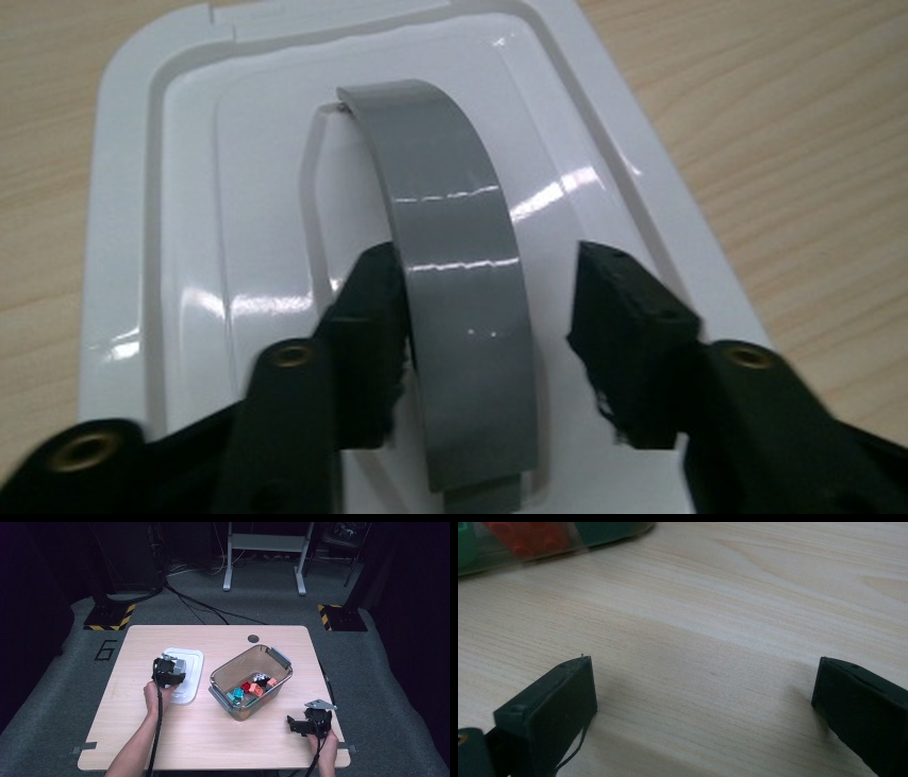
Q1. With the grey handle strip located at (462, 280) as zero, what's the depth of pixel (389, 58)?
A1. 2.9 in.

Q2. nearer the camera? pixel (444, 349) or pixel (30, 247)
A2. Pixel (444, 349).

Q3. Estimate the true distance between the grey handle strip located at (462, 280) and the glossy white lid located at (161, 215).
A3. 4.0 in.

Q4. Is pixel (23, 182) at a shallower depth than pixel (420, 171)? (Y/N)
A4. N.

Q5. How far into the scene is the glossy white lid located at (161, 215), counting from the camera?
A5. 5.5 in.

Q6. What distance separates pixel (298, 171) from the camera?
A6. 5.8 in.

